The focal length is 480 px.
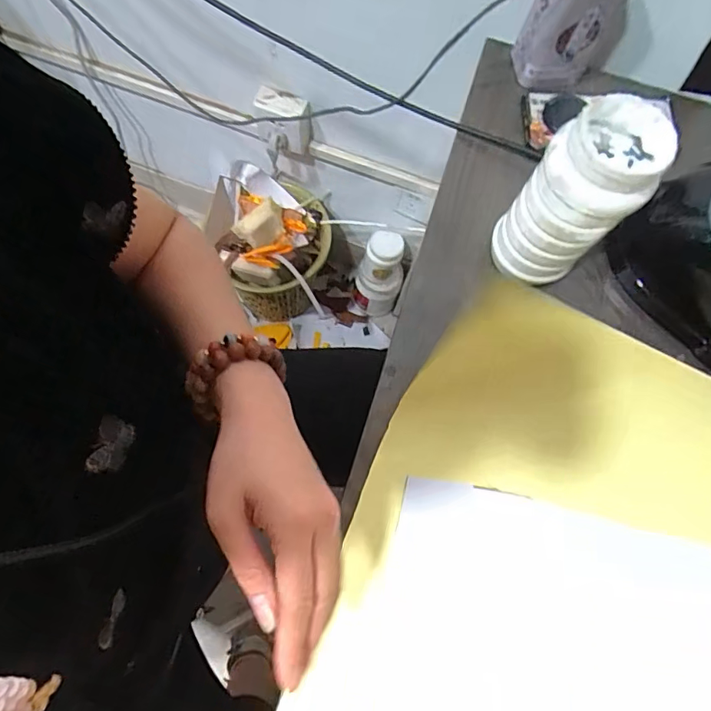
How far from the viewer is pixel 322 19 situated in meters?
0.714

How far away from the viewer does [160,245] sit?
1.262ft

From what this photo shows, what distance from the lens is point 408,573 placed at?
1.361ft

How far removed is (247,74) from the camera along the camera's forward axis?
77.7 centimetres

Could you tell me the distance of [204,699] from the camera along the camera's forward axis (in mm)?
499

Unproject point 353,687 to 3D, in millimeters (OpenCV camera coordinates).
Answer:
(-2, 267, 388)

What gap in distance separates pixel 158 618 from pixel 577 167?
1.641 feet

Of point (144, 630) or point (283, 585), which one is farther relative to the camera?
point (144, 630)

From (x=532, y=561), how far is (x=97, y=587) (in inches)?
15.23

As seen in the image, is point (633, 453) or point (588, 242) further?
point (633, 453)

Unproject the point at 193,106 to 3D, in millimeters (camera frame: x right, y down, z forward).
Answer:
(-296, -456, 869)

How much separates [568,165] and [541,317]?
11.3 cm

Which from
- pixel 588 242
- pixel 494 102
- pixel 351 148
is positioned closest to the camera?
pixel 588 242

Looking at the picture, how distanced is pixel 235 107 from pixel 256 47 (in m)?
0.131

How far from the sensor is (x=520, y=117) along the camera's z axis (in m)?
0.510

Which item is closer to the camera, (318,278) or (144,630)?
(144,630)

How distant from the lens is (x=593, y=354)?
1.356 ft

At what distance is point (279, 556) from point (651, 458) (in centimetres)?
35.7

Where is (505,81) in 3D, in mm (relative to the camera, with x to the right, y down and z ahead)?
(164, -301, 533)

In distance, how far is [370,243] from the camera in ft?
3.333

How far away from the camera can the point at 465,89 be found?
0.581 meters

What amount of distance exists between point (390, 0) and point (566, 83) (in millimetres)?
213

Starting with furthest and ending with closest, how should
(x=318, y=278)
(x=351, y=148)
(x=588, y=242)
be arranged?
(x=318, y=278)
(x=351, y=148)
(x=588, y=242)
